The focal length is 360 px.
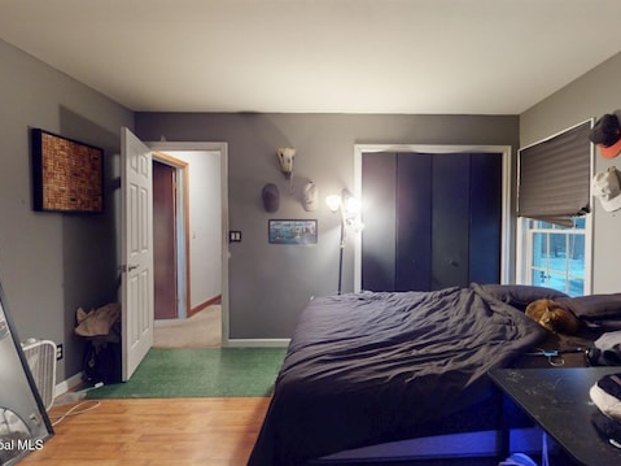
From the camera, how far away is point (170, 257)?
16.6 feet

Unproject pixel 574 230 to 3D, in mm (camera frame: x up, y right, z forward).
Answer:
(22, 2181, 2715)

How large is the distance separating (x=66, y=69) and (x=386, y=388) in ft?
10.3

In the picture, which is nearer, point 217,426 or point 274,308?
point 217,426

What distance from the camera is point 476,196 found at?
358 centimetres

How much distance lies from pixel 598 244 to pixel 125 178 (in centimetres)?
368

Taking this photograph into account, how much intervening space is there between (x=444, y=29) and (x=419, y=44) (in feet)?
0.68

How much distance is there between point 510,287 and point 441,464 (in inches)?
61.9

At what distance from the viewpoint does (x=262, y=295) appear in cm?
382

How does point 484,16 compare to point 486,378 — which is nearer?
point 486,378

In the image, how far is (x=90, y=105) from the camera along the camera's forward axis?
320 centimetres

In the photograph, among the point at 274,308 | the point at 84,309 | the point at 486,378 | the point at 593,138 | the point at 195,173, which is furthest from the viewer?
the point at 195,173

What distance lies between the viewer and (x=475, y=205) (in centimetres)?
358

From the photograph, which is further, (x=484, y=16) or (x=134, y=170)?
(x=134, y=170)

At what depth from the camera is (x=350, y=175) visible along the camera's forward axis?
3.71 meters

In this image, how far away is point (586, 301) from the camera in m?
1.91

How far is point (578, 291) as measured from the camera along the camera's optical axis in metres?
2.76

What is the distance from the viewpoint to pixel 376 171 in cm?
368

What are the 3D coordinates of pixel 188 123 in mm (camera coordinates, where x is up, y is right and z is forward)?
(1129, -1239, 3841)

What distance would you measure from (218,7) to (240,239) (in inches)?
90.0

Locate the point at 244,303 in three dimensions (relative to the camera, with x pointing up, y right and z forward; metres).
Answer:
(-0.73, -0.67, 3.83)

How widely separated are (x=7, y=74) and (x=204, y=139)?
1.60 metres

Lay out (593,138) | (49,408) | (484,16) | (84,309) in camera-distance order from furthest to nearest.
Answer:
(84,309) → (49,408) → (593,138) → (484,16)
